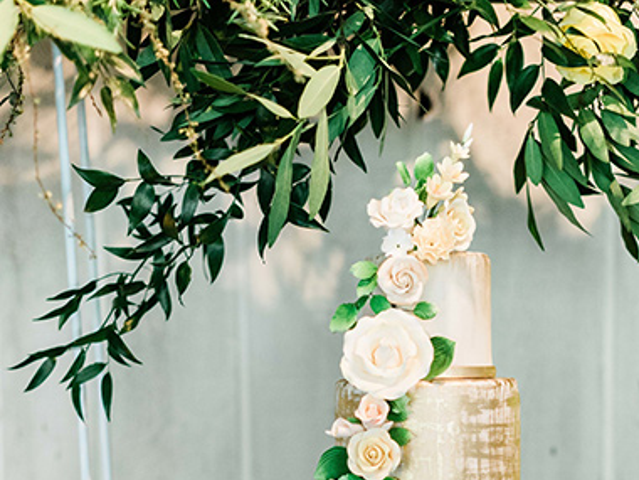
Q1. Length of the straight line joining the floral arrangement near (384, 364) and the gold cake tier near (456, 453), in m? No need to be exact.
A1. 0.1 metres.

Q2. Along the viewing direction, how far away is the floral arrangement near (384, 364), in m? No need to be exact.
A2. 1.6 metres.

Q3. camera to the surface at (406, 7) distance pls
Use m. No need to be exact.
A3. 1.6 metres.

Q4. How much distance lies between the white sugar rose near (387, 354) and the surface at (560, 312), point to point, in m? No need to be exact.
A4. 0.6 metres.

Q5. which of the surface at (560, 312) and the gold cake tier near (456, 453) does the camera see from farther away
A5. The surface at (560, 312).

